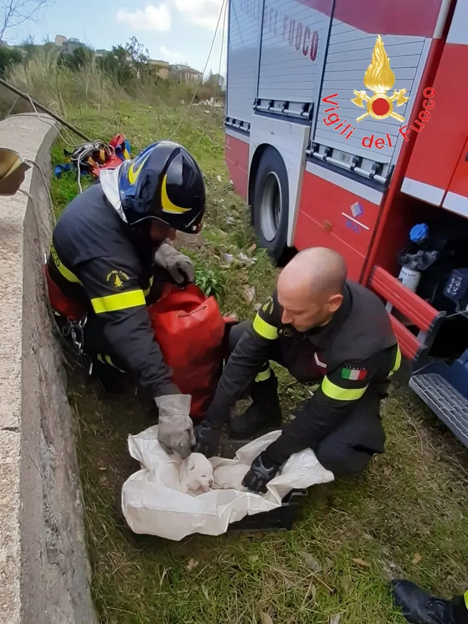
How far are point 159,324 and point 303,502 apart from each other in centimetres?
115

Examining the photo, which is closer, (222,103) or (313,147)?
(313,147)

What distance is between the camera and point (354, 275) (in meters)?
3.03

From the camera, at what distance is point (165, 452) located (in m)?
1.97

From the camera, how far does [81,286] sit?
84.8 inches

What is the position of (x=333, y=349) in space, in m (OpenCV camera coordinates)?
(0.40, 0.15, 1.80)

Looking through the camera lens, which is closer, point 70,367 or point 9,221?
point 9,221

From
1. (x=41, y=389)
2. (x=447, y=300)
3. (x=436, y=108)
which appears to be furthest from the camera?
(x=447, y=300)

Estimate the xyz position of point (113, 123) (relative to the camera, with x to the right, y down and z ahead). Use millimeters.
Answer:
(-2156, -3376, 7949)

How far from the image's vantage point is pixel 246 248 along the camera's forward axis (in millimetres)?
4848

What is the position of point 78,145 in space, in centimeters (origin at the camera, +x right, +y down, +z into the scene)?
(-191, -204, 545)

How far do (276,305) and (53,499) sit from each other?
1.17 metres

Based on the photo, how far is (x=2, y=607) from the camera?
2.59ft

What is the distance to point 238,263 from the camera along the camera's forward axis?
4.17 metres

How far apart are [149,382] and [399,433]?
1.65 metres

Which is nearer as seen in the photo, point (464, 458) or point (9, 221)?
point (9, 221)

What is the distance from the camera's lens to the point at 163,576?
1871mm

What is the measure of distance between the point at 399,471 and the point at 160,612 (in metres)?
1.43

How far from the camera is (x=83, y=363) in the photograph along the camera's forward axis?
2.52 m

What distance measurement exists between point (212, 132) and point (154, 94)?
1.99 meters

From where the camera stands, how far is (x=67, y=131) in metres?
6.62

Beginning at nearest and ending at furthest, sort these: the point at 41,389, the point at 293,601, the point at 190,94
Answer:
the point at 41,389
the point at 293,601
the point at 190,94

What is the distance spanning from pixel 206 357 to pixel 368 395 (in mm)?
818
